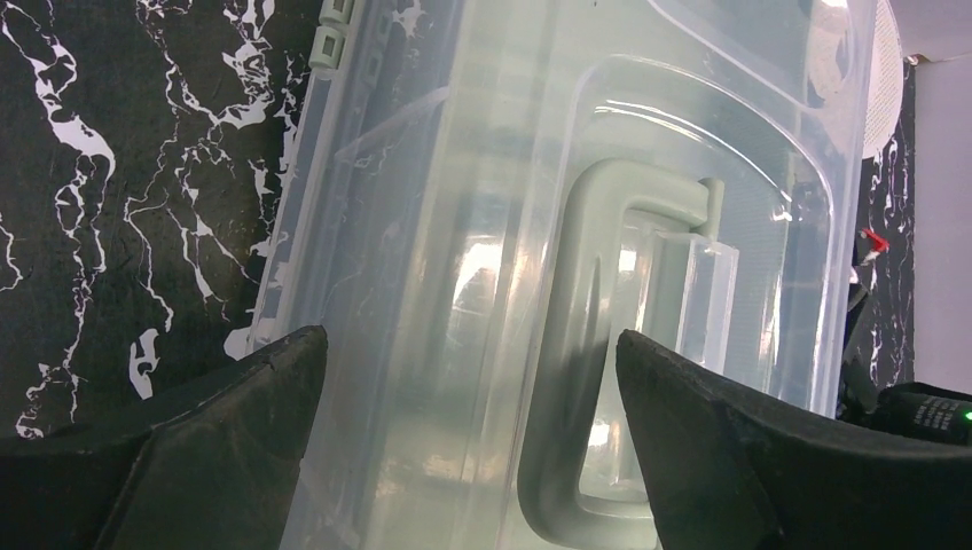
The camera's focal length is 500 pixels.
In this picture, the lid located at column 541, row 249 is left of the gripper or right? right
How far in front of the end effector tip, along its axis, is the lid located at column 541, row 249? ~11 mm
